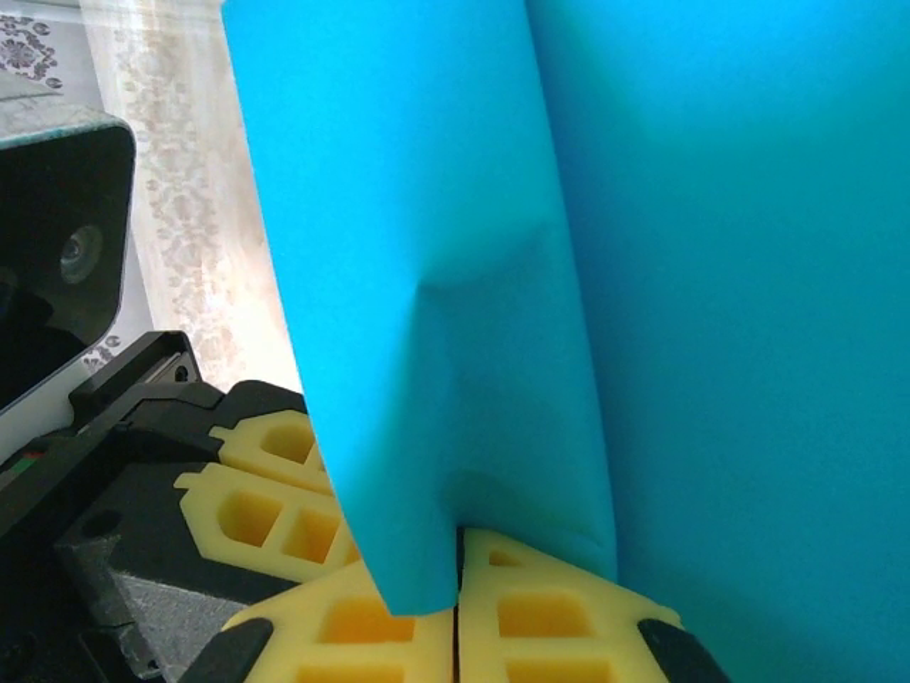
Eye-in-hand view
Operator: fingertips to the teal paper located at (395, 114) under 4 inches? Reply YES or NO.
Robot: YES
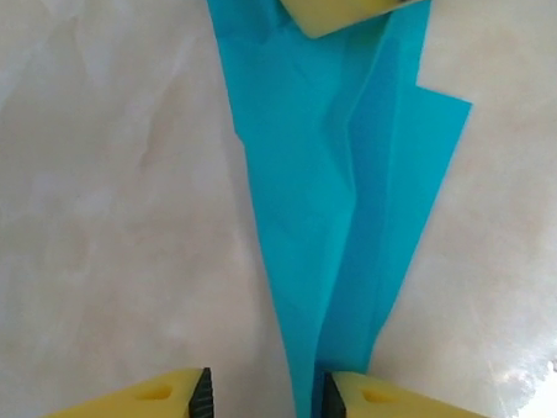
Operator: fingertips to the teal paper sheet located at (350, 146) under 0.8 inches? Reply YES or NO.
Robot: NO
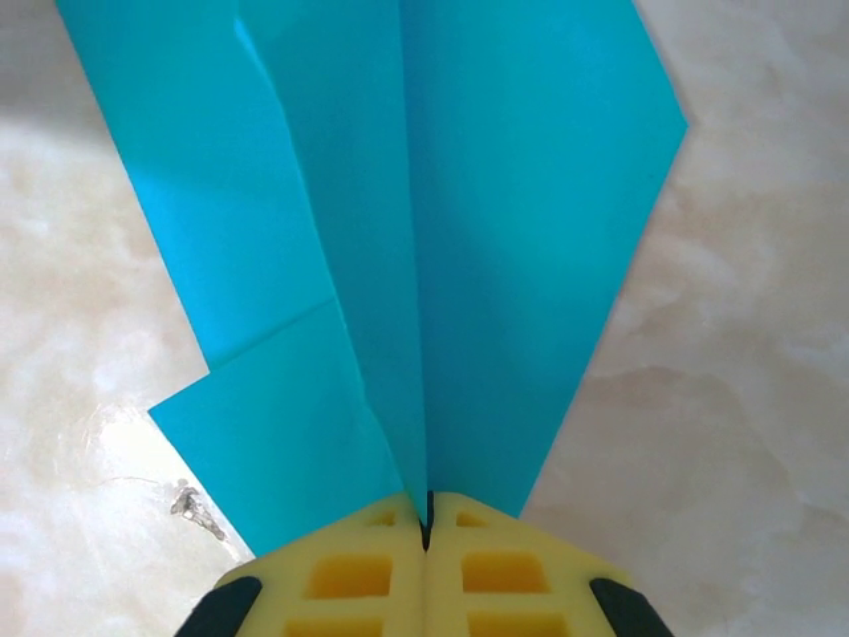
Operator: fingertips to the teal paper sheet located at (395, 193) under 1.2 inches? Reply YES or NO.
Robot: NO
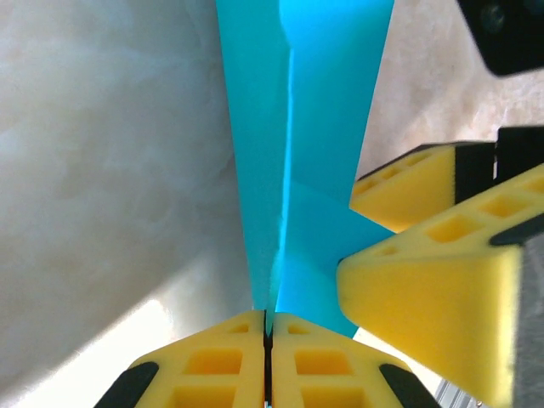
Operator: fingertips to the teal paper sheet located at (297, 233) under 0.9 inches? Reply YES or NO.
Robot: NO
